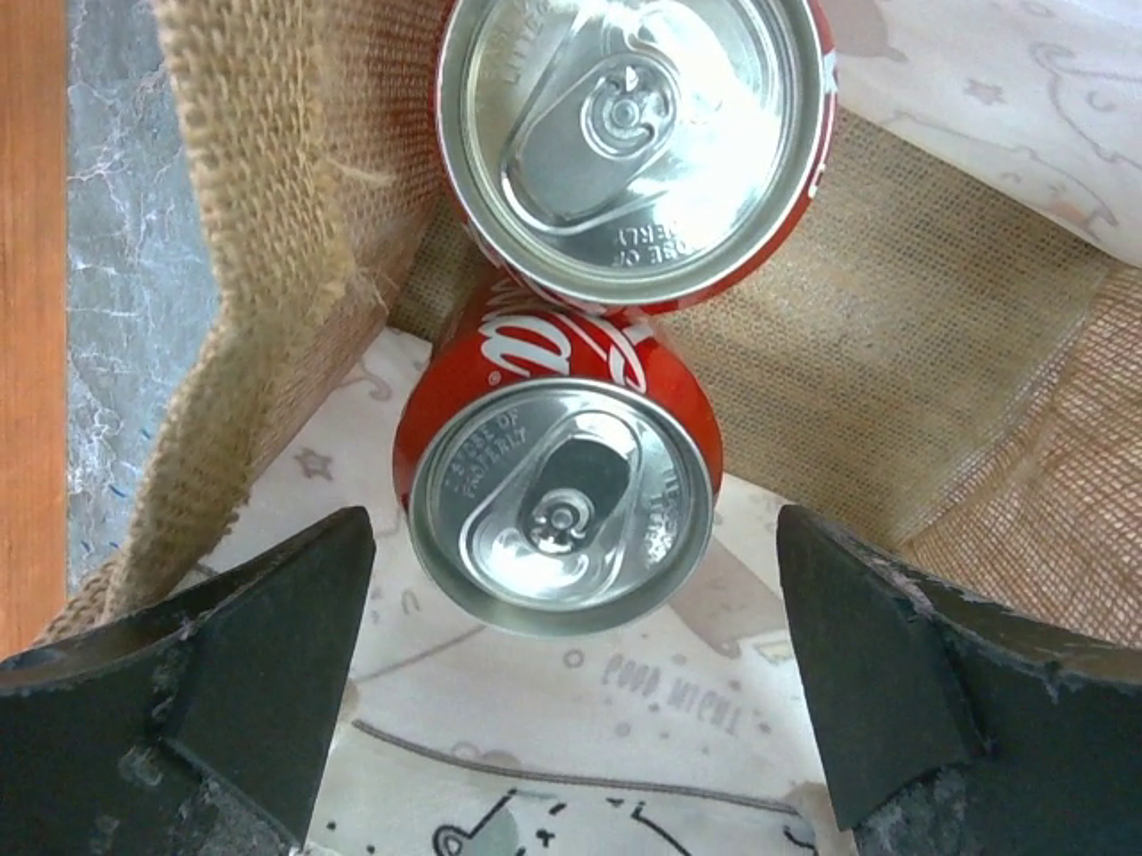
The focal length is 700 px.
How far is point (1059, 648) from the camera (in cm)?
7.5
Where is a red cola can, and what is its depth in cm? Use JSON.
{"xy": [636, 143], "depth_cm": 9.8}
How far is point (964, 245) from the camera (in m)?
0.209
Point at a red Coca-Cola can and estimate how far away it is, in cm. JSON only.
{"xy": [557, 455], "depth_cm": 11.7}
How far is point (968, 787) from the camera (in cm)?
7.5
